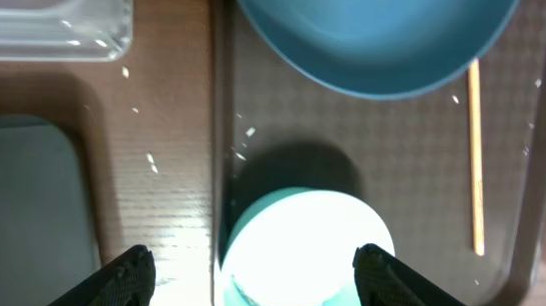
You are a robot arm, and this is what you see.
Question: Was the camera aimed too far left to have the wooden stick at pixel (479, 225) centred?
Answer: yes

Question: Would shifting the gripper to the right, as the camera sees it, shrink its sideways misalignment with the wooden stick at pixel (479, 225)?
Answer: yes

